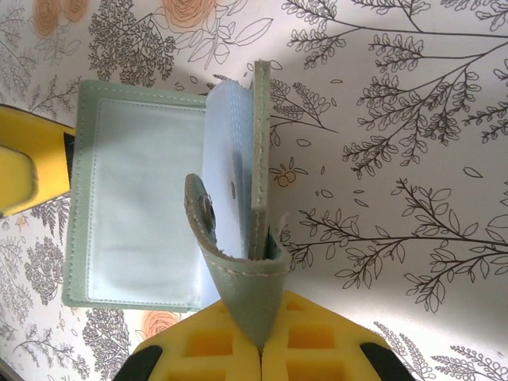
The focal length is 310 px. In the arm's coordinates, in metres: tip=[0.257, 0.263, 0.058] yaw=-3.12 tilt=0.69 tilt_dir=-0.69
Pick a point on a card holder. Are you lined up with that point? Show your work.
Card holder: pixel (134, 239)
Spot straight below the gripper: (315, 272)
Gap right in the image ≈ -0.078 m
Gap up in the image ≈ 0.013 m
Image right, in the arm's axes = (cos(yaw), sin(yaw)) = (cos(-3.12), sin(-3.12)) = (-1.000, -0.022)
Image up, in the arm's axes = (-sin(yaw), cos(yaw)) = (0.022, -1.000)
Move = gap right × image right + gap up × image up = -0.078 × (-1.000, -0.022) + 0.013 × (0.022, -1.000) = (0.078, -0.011) m
New position = tip + move = (0.257, 0.263) + (0.078, -0.011) = (0.335, 0.252) m
Distance to move = √(0.078² + (-0.011)²) = 0.079 m
Lined up (within 0.02 m)? 0.079 ≥ 0.02, so no
